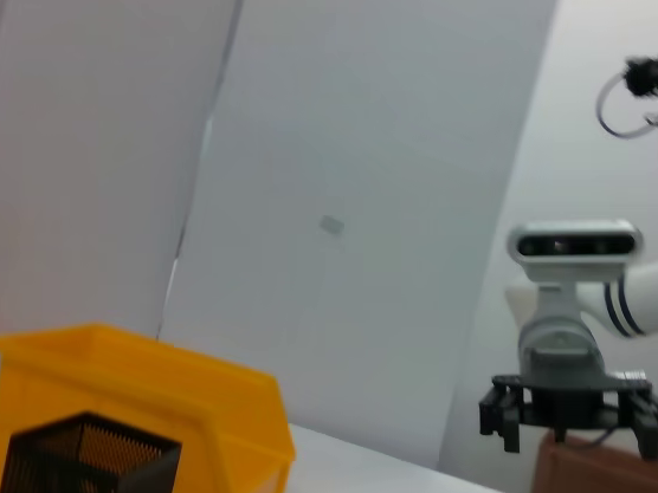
Estimate how far from the lens pixel (618, 26) is. Report lengths in m.
Answer:
2.241m
What is the distance between the camera and the pen holder located at (78, 479) (m)?
Answer:
0.385m
Can you see whether pixel (84, 267) or pixel (199, 124) is farther from the camera?
Answer:
pixel (199, 124)
Determine whether pixel (587, 75) or pixel (282, 251) is closer to the camera.
Answer:
pixel (282, 251)
what depth is pixel (526, 200) at
Report lengths in m.
Answer:
2.666m
